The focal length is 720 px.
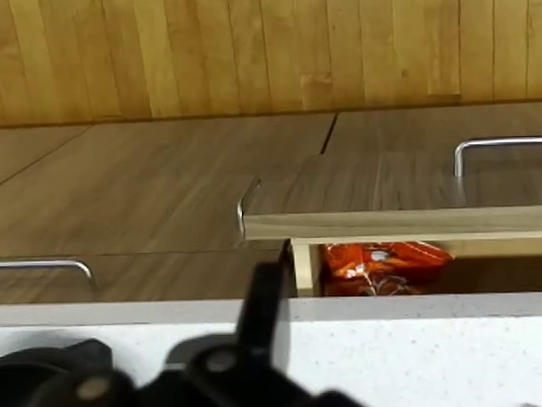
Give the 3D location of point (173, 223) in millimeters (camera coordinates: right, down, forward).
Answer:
(-109, 23, 836)

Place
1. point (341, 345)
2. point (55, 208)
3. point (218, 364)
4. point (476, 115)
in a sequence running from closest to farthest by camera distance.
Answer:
point (218, 364)
point (341, 345)
point (55, 208)
point (476, 115)

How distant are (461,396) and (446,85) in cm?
87.0

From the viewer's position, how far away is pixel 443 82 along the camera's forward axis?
1283 millimetres

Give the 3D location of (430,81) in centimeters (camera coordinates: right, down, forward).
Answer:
(28.9, -22.1, 128.7)

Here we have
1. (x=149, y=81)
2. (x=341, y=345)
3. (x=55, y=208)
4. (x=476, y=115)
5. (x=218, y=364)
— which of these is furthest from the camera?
(x=149, y=81)

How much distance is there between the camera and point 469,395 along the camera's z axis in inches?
20.00

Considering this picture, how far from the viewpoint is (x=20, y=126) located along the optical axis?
1484 mm

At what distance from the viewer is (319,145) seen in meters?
1.081

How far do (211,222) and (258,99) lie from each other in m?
0.576

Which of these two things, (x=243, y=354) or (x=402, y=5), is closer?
(x=243, y=354)

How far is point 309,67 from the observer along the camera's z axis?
1322mm

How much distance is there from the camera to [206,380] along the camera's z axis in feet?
0.369

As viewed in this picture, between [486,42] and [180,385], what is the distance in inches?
48.68

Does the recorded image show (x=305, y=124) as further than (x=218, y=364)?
Yes

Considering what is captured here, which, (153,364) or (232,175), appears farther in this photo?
(232,175)

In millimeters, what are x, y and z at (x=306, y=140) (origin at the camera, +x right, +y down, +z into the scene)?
(56, -96, 1112)

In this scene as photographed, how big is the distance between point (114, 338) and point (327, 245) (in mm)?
177

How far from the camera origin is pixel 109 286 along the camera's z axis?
2.276 ft

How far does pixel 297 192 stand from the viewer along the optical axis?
0.601m

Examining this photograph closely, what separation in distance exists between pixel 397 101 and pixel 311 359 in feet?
2.849

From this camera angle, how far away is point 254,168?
100.7cm

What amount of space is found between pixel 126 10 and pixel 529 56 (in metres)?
0.729
